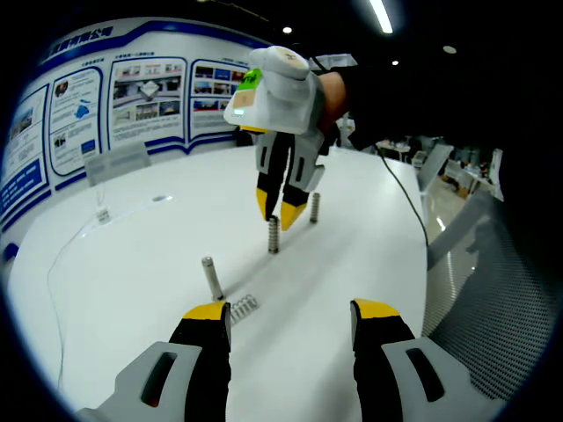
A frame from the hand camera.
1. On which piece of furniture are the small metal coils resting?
Table
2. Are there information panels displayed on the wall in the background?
Yes, there are information panels displayed on the wall.
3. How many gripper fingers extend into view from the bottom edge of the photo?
Two gripper fingers extend into view from the bottom edge.
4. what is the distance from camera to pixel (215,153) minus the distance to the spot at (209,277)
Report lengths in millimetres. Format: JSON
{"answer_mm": 869}
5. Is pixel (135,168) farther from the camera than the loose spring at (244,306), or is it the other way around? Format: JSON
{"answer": "pixel (135,168)"}
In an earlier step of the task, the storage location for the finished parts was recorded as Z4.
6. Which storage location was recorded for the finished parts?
The storage location recorded for the finished parts was Z4.
